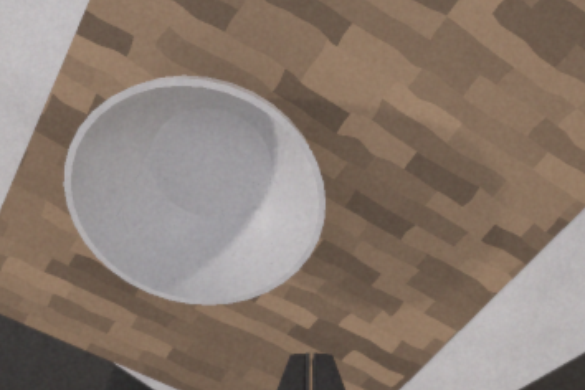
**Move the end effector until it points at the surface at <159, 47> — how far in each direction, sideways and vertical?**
left 7.1 centimetres, then up 3.9 centimetres

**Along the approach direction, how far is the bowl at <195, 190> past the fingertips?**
about 14.4 centimetres

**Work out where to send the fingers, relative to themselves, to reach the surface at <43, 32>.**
left 12.3 centimetres, then up 4.6 centimetres, then forward 15.2 centimetres

